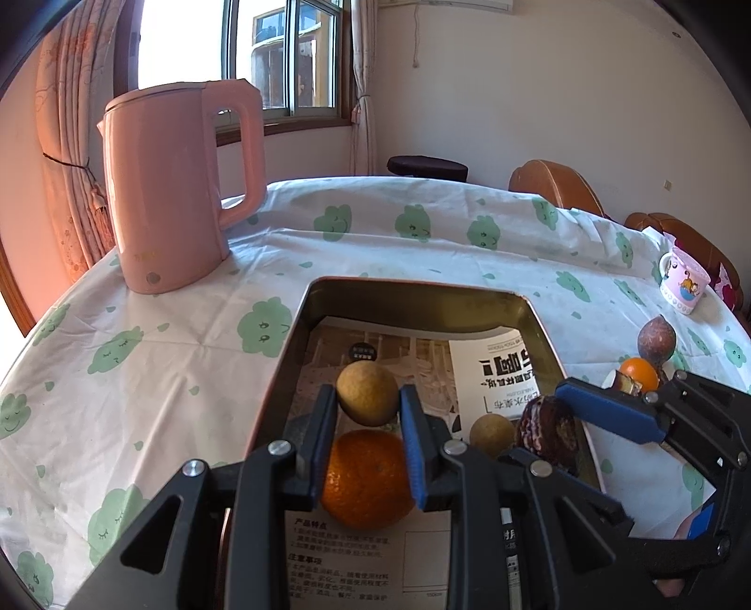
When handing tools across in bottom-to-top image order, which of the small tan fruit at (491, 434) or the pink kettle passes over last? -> the pink kettle
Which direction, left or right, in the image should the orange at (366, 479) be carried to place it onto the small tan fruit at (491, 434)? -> right
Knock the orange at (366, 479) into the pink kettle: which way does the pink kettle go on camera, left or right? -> left
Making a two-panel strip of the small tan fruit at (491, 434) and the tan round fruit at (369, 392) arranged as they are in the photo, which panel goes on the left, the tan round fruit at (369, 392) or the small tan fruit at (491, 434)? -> the tan round fruit
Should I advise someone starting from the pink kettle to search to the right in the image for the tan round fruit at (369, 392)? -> yes
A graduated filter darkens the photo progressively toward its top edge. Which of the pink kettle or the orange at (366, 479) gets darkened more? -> the pink kettle
